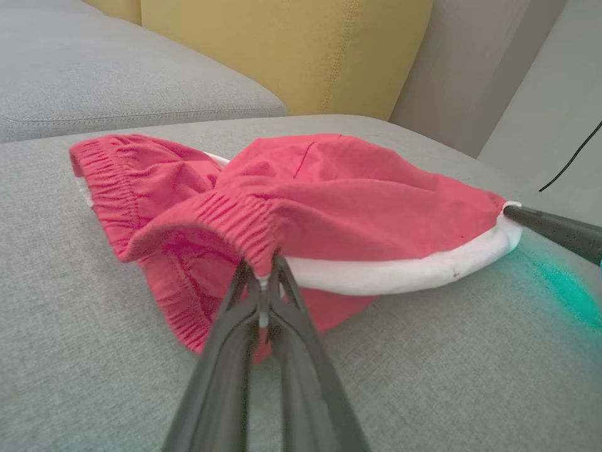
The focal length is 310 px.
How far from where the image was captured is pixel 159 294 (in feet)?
0.401

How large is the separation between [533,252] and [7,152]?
47.5cm

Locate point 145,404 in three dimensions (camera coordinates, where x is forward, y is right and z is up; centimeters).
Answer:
(10.8, -6.0, -6.9)

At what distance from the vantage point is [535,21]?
0.739 m

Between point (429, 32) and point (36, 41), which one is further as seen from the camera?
point (429, 32)

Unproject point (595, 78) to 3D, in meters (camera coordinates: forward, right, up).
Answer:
(0.808, 0.714, 0.358)

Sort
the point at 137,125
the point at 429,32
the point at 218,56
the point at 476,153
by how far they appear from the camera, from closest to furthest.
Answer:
the point at 137,125, the point at 429,32, the point at 218,56, the point at 476,153

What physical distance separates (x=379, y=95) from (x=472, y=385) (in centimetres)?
75.1

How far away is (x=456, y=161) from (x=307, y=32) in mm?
419

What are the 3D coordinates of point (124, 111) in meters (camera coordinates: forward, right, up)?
(0.449, -0.272, 0.178)

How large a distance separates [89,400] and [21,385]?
2.6 cm

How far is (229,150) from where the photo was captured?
316mm

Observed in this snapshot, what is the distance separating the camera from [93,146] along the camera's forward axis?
0.147m

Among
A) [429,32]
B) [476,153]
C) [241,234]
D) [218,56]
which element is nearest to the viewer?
[241,234]

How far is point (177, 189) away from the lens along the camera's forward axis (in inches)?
6.03

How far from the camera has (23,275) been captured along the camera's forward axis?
0.131 m

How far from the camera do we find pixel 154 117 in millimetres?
479

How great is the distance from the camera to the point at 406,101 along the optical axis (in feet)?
2.898

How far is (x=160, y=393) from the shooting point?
113mm

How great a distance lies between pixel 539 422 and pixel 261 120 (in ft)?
1.369

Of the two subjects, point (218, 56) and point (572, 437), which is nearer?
point (572, 437)

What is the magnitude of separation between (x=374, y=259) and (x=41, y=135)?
0.465m

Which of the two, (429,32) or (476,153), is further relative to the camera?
(476,153)
